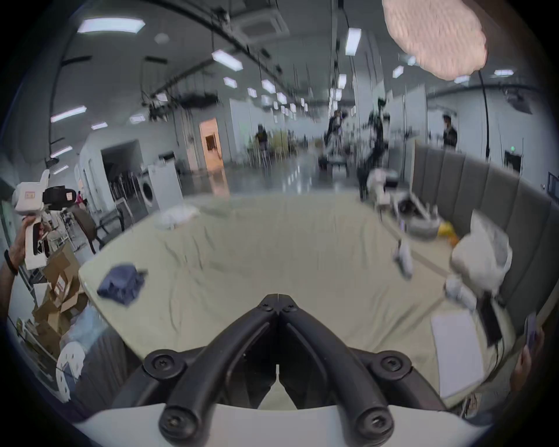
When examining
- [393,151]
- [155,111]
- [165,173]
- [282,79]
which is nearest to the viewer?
[165,173]

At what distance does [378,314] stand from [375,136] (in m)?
2.784

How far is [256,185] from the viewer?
3.491m

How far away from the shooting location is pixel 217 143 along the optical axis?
6.847 meters

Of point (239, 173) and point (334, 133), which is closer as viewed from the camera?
point (334, 133)

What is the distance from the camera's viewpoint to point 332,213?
0.767 metres

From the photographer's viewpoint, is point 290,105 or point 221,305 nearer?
point 221,305

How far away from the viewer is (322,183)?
310.2 cm

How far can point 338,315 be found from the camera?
1.057 ft

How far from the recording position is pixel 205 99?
5.213 meters

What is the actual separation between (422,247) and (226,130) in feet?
26.379

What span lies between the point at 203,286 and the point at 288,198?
2.368 ft

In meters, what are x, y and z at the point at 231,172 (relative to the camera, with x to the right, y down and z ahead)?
(-1.660, -1.782, 5.412)

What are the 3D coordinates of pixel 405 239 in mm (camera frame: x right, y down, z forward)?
(475, 61, 509)

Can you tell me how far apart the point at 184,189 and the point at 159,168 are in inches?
83.62

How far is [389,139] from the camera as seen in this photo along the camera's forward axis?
1905mm

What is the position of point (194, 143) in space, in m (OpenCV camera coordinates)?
(-4.112, -3.887, 6.742)

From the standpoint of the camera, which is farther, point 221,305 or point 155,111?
point 155,111

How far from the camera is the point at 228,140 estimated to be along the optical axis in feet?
22.124

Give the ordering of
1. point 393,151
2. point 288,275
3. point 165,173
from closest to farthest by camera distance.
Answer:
point 288,275, point 165,173, point 393,151

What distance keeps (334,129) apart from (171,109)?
7.098 meters

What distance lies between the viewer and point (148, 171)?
6.512 ft

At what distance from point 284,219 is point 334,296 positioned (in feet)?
1.453
